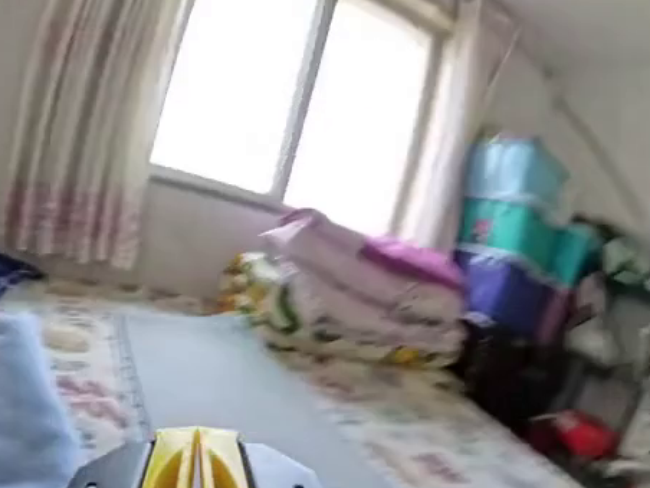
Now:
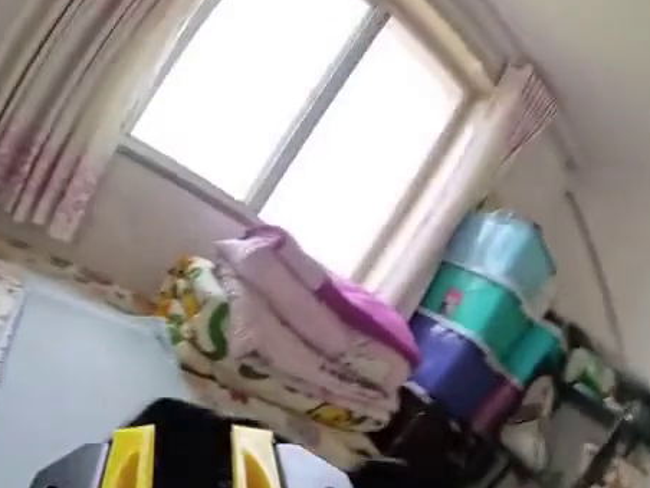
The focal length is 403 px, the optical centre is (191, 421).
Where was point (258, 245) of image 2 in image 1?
[297, 228]
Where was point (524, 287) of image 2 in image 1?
[544, 198]
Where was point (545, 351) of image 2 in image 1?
[583, 252]
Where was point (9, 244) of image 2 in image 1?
[81, 283]
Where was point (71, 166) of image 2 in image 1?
[114, 204]
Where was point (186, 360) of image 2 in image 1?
[268, 339]
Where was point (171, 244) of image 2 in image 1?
[220, 247]
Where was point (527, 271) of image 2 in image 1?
[542, 183]
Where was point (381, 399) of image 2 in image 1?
[446, 332]
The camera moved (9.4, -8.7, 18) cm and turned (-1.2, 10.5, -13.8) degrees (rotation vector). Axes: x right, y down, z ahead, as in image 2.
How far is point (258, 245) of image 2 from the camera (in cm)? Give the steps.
Same point in image 1: (297, 228)
Lens distortion: too large to triangulate
Depth by eye ≈ 117.8 cm
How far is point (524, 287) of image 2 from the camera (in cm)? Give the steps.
Same point in image 1: (544, 198)
Lens distortion: too large to triangulate
Depth by eye ≈ 142.8 cm
